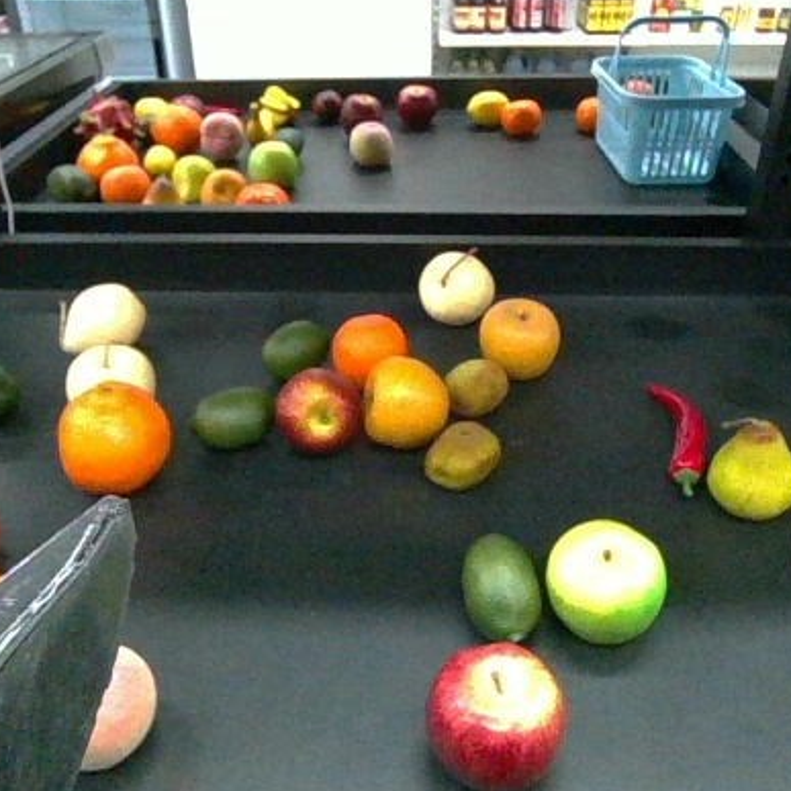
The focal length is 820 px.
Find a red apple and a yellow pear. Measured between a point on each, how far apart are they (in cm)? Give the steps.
Red apple: pixel (495, 716), depth ≈ 47.2 cm
Yellow pear: pixel (755, 471), depth ≈ 68.0 cm
Offset across the image ≈ 26.8 cm
Depth offset = 68.0 − 47.2 = 20.8 cm
Distance = √(offset across the image² + depth offset²) = √(26.8² + 20.8²) = 33.9 cm
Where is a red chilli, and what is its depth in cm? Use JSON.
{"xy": [681, 436], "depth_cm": 76.7}
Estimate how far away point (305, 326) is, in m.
0.887
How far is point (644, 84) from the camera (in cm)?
159.1
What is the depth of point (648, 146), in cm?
140.8
